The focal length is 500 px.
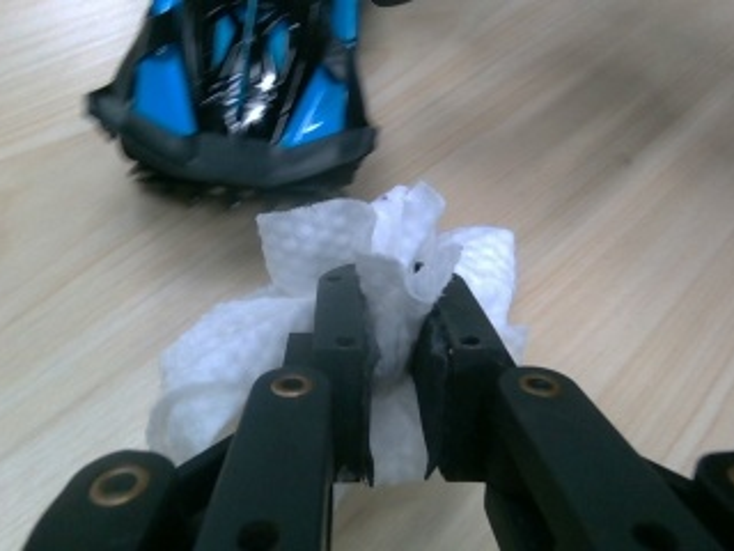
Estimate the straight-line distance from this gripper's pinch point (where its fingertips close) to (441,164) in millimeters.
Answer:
72

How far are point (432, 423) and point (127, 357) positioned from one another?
0.269 ft

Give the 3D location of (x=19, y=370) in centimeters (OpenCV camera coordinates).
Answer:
(-8.3, 2.3, 11.3)

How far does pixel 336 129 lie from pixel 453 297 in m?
0.062

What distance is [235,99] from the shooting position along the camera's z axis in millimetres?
126

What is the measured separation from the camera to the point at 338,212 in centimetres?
9.4

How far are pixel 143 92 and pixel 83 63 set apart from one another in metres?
0.058

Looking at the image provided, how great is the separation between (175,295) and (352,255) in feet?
0.197

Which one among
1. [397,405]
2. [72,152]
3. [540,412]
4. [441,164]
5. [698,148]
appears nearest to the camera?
[540,412]

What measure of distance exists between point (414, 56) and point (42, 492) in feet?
0.583

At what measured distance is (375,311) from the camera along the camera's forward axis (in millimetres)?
86

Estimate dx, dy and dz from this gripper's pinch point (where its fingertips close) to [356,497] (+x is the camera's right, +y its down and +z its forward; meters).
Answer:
(-0.006, 0.044, 0.003)

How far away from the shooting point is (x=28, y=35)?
0.157 meters

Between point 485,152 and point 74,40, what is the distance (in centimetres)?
14.3

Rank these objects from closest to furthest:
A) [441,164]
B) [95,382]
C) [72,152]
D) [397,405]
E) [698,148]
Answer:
[397,405], [95,382], [72,152], [441,164], [698,148]

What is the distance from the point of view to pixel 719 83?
216 mm

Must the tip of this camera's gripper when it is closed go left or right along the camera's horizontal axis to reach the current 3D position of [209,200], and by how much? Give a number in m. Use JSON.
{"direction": "left", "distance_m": 0.049}

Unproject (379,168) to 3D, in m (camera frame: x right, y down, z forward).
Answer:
(0.004, -0.034, 0.161)

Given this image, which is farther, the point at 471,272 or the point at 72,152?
the point at 72,152

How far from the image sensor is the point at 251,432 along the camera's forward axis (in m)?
0.054

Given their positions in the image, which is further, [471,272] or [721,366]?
[721,366]

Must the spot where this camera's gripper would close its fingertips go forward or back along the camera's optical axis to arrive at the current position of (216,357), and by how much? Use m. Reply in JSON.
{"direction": "back", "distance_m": 0.035}

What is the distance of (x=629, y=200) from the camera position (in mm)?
175

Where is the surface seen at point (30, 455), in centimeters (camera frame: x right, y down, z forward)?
(-7.5, 4.0, 10.6)

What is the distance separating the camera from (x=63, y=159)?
14.0cm

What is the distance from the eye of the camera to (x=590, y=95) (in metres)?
0.197

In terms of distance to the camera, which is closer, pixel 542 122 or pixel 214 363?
pixel 214 363
